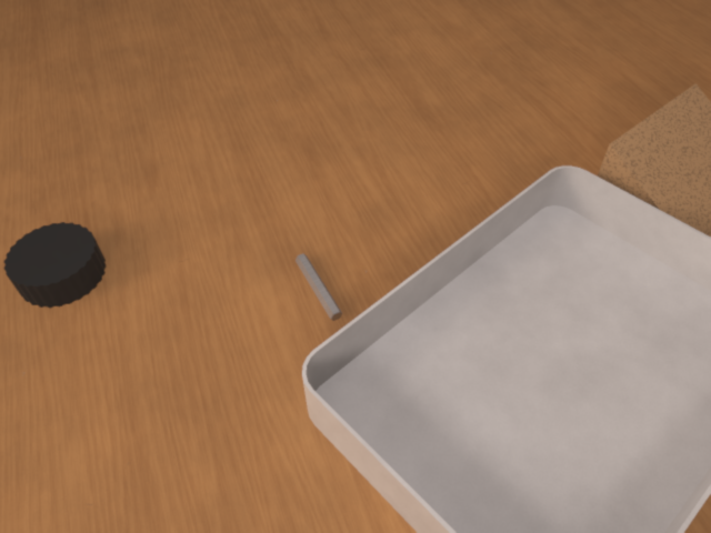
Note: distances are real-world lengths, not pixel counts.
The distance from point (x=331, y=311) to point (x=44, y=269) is 0.19 m.
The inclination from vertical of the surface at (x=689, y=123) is 61 deg.
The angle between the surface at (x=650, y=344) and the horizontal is 0 deg.
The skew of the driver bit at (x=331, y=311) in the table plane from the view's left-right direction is 63 deg.
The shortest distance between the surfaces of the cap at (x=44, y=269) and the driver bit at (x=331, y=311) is 0.13 m.
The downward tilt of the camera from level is 49 deg.
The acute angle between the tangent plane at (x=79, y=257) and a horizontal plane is 0 deg.
